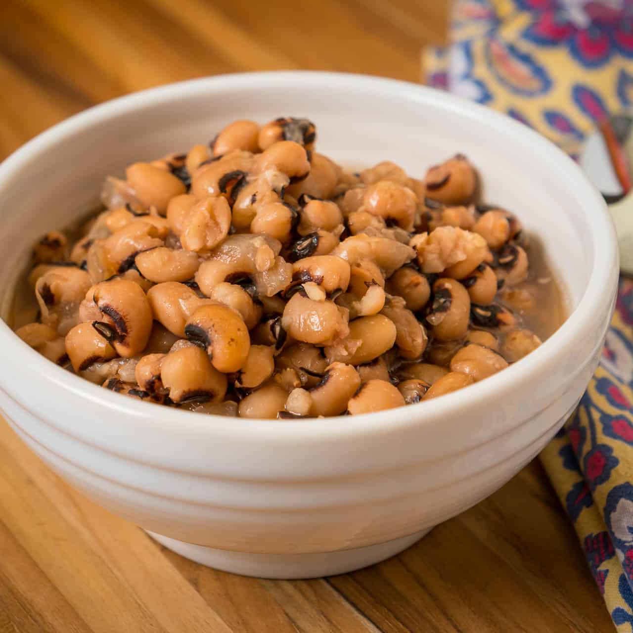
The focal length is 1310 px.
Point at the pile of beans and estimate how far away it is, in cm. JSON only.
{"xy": [282, 281], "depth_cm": 23.5}
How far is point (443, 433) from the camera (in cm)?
20.5
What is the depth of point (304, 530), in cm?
21.4
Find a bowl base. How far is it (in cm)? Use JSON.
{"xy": [290, 560], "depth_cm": 23.7}
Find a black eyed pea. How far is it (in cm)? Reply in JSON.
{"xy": [124, 314], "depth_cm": 22.8}
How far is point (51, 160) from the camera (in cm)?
27.2
